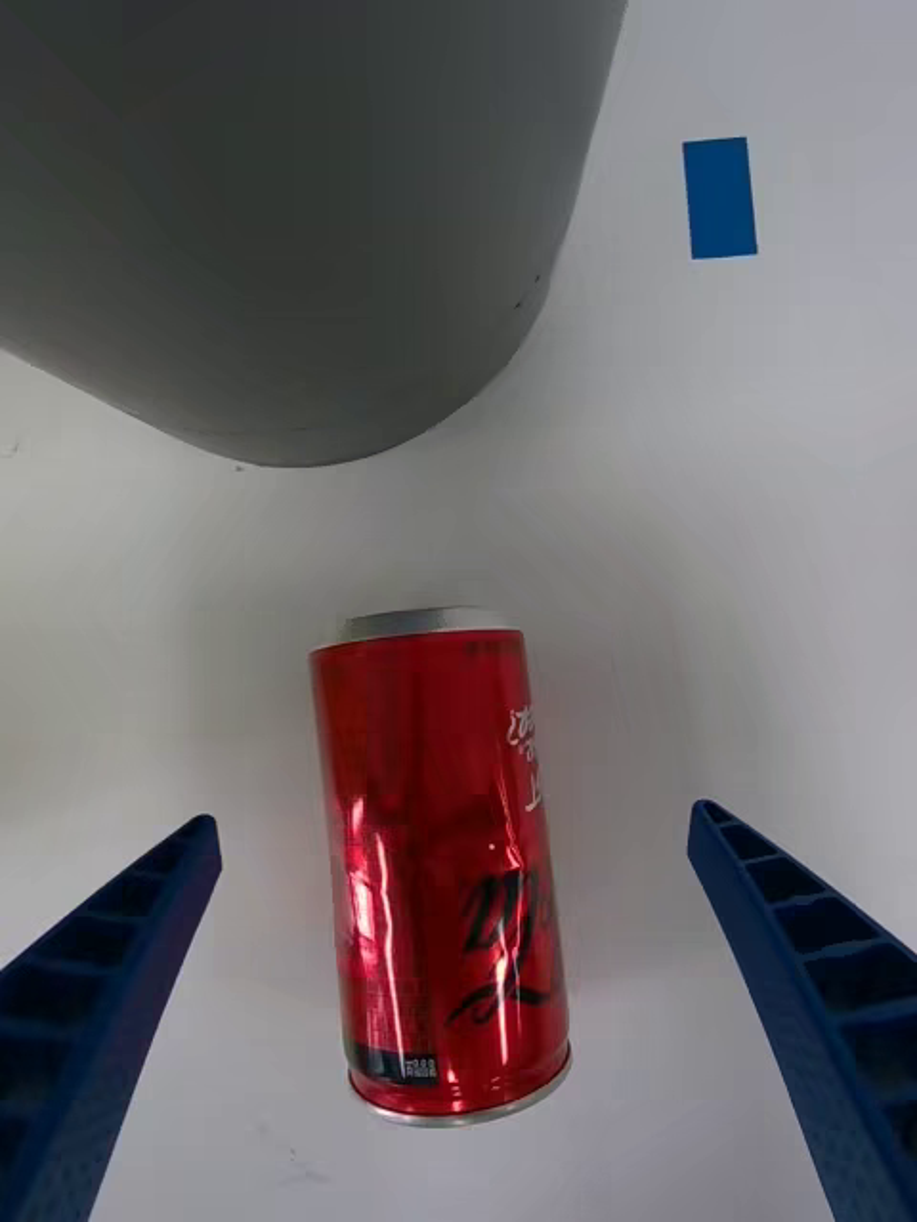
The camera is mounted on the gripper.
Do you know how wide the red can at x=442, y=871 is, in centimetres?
4.8 centimetres
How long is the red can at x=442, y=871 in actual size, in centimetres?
10.4 centimetres
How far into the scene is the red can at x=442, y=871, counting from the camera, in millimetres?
155 millimetres
